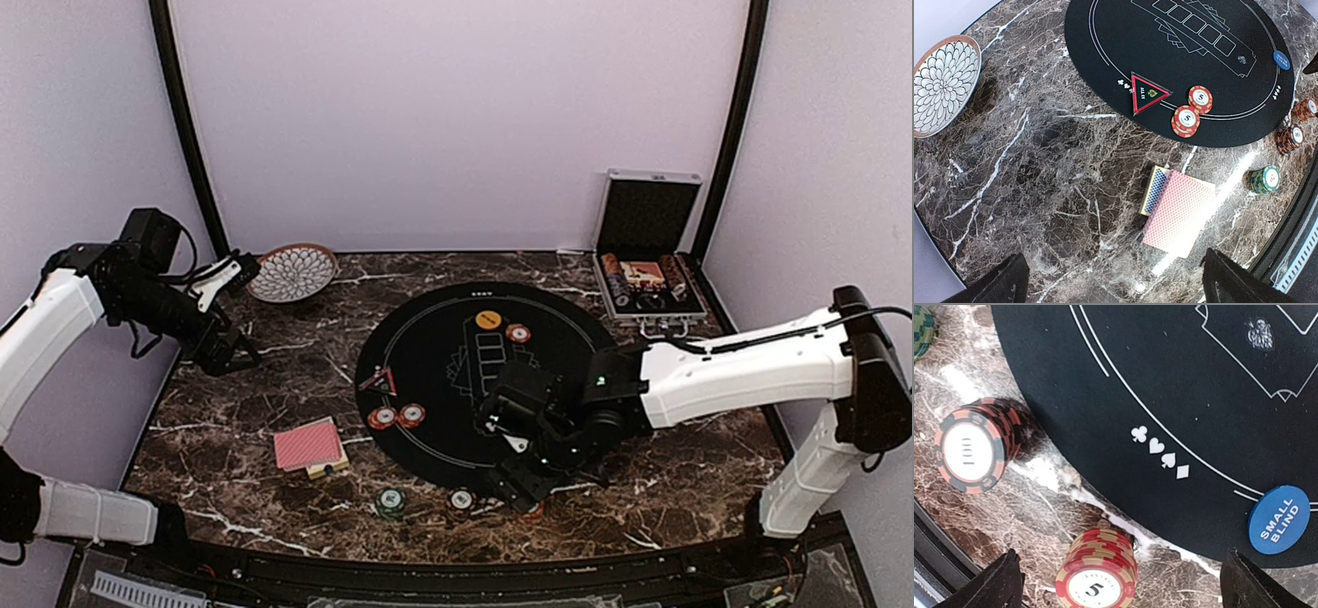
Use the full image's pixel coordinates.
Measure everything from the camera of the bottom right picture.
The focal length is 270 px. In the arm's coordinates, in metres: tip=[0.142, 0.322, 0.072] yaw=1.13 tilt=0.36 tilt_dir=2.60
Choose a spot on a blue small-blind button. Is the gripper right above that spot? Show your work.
Blue small-blind button: at (1279, 519)
Going straight down, the gripper lands at: (1118, 512)
Gap right in the image ≈ 0.102 m
Gap up in the image ≈ -0.010 m
Image right, in the arm's axes = (cos(yaw), sin(yaw)) = (cos(1.13), sin(1.13)) = (0.427, 0.904)
Image up, in the arm's axes = (-sin(yaw), cos(yaw)) = (-0.904, 0.427)
Move = gap right * image right + gap up * image up = 0.102 * (0.427, 0.904) + (-0.010) * (-0.904, 0.427) = (0.053, 0.088) m
Goal = tip + move = (0.142, 0.322) + (0.053, 0.088) = (0.195, 0.410) m
Distance to move = sqrt(0.053^2 + 0.088^2) = 0.103 m
Lined up (within 0.02 m)? 0.103 >= 0.02, so no
